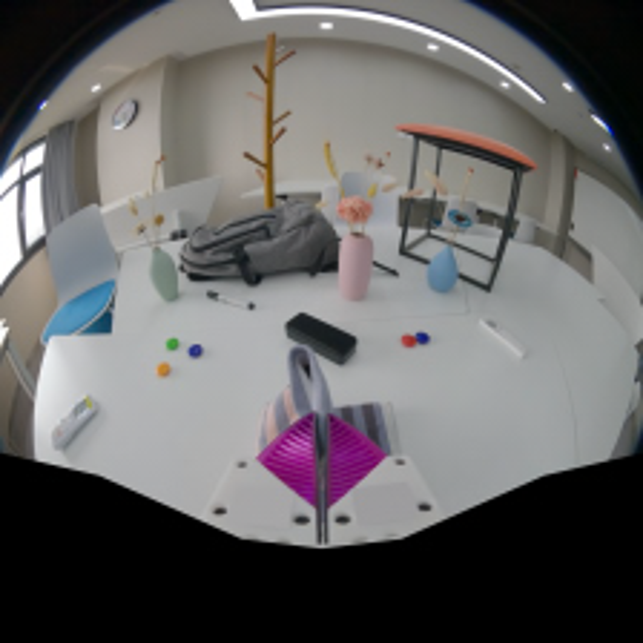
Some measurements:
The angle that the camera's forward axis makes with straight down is 52 degrees.
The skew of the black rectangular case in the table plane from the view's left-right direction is 36 degrees.
